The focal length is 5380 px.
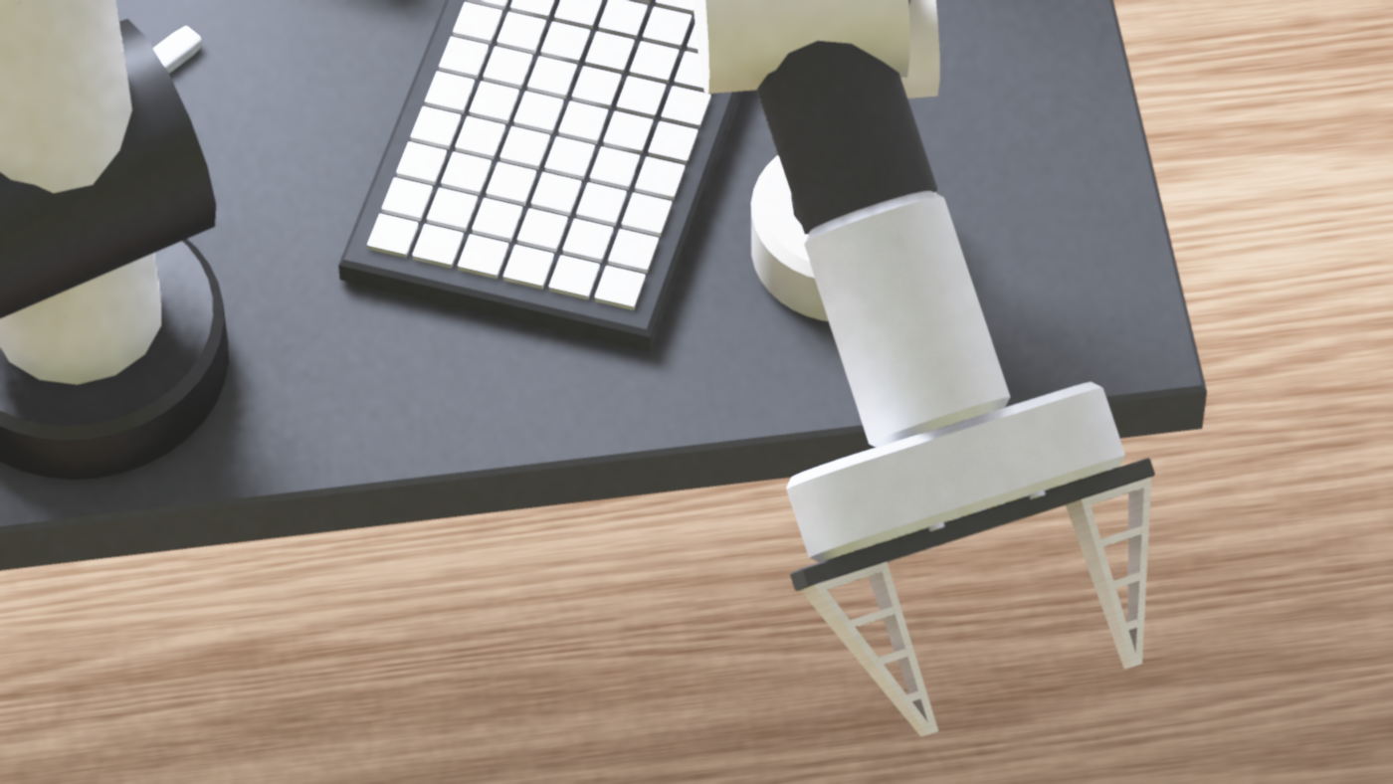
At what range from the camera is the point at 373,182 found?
217.6 centimetres

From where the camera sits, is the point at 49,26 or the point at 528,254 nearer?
the point at 49,26

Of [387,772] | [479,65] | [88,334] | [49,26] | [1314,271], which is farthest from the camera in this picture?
[1314,271]

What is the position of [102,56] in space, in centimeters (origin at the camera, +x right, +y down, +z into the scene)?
(-21.6, -12.2, 195.5)

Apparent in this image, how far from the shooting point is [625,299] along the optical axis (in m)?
2.137

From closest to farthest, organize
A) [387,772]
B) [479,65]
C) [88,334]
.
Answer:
1. [88,334]
2. [479,65]
3. [387,772]

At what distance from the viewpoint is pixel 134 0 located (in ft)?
7.376

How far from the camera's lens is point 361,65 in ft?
7.310

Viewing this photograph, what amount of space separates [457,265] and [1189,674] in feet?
2.826

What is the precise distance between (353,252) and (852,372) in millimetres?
559

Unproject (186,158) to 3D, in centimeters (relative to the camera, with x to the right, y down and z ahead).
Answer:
(-19.1, -8.7, 201.0)

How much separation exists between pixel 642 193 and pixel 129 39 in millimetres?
249

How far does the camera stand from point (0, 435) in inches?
82.34

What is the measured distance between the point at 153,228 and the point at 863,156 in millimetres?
473

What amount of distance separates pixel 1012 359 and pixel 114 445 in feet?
1.171

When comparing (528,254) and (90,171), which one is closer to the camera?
(90,171)

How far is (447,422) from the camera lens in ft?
6.968

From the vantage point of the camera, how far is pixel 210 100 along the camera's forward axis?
2.217 metres

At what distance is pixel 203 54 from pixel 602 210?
7.58 inches

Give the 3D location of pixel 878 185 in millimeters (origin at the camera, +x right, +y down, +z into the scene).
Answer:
(55, -62, 1620)

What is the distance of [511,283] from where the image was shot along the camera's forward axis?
2146 millimetres

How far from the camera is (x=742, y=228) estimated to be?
7.148 ft
